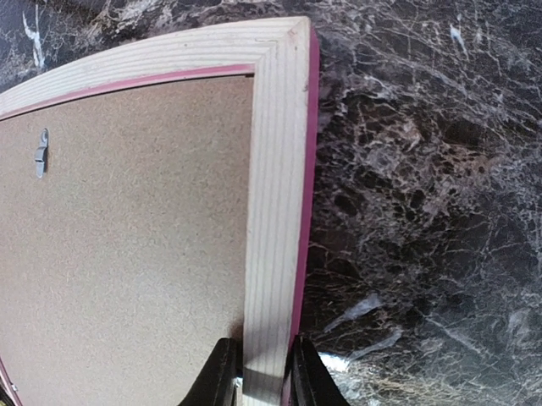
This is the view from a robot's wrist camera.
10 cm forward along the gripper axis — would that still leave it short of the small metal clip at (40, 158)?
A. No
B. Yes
A.
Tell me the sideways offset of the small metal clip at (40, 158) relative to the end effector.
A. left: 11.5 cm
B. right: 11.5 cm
A.
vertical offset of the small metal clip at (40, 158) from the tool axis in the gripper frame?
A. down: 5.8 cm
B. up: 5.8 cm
B.
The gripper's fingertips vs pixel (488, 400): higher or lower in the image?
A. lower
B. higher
B.
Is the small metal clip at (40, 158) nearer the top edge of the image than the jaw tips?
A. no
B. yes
B.
